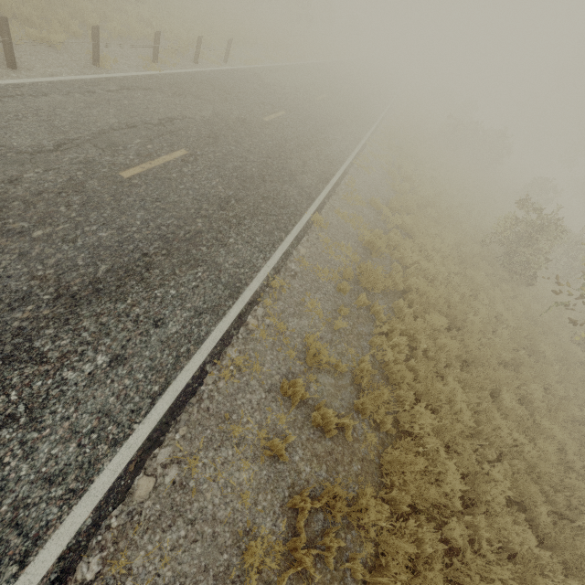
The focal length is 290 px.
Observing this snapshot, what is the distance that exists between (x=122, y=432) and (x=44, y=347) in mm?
1503

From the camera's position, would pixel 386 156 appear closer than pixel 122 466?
No

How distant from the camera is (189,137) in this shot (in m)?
8.35

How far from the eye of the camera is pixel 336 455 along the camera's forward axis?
4.86 metres

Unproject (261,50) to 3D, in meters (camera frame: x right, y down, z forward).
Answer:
(-2.06, -16.25, 19.66)

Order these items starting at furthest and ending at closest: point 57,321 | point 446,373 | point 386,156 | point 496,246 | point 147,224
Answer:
1. point 386,156
2. point 496,246
3. point 446,373
4. point 147,224
5. point 57,321

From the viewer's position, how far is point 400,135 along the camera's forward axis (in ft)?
70.1

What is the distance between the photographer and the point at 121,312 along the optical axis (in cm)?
449

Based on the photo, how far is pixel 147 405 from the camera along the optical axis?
13.0 ft

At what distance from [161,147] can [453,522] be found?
1000cm

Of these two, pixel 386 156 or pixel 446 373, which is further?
pixel 386 156

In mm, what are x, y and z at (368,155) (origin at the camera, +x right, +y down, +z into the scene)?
(4104, -7347, 15727)

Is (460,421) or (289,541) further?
(460,421)

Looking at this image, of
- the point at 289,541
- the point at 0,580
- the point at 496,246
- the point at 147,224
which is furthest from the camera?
the point at 496,246

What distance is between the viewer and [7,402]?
3.30 meters

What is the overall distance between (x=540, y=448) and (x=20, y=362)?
32.7 ft

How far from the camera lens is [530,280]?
12.6 m

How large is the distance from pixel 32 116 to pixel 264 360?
713 centimetres

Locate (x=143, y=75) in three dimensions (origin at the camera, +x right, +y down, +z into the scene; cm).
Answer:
(-495, -720, 970)

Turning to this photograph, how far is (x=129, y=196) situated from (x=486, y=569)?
905 centimetres

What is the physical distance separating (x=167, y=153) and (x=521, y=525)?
11224 millimetres

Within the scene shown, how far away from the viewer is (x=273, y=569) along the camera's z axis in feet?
11.9

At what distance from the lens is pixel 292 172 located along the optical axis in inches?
394
